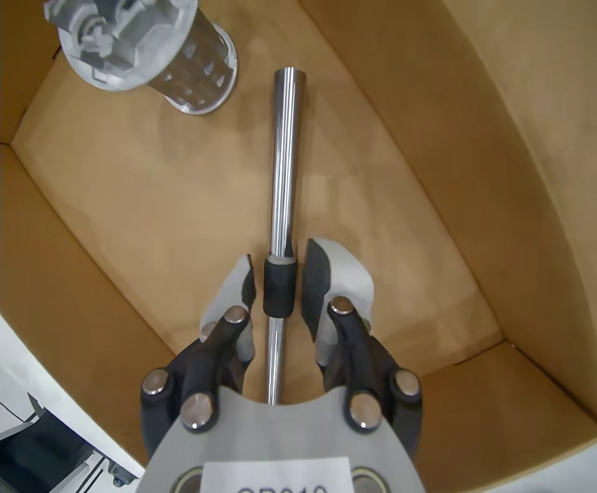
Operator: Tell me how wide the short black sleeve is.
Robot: 0.7 in
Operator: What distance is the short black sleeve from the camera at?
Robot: 4.9 in
